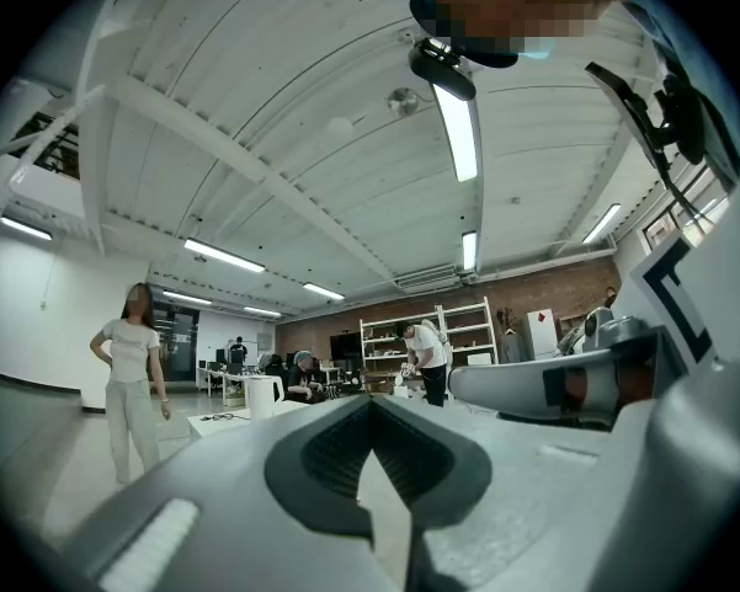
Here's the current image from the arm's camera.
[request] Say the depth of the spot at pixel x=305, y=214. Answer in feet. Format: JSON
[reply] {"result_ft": 6.4}
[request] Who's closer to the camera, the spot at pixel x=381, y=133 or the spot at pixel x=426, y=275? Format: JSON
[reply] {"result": "spot at pixel x=381, y=133"}
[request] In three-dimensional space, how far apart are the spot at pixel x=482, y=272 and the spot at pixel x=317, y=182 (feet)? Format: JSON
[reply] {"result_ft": 12.5}
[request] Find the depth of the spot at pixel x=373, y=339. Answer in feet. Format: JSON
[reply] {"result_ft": 15.9}
